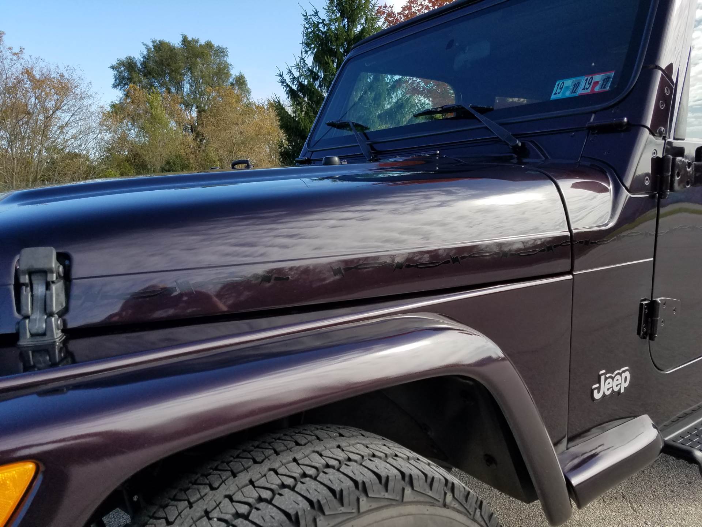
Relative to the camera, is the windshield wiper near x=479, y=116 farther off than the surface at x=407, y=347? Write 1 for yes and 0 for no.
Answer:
1
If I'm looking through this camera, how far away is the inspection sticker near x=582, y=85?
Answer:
5.4 feet
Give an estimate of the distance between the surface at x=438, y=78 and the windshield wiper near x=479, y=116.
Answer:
1.0 feet
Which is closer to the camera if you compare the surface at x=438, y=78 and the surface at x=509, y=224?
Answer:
The surface at x=509, y=224
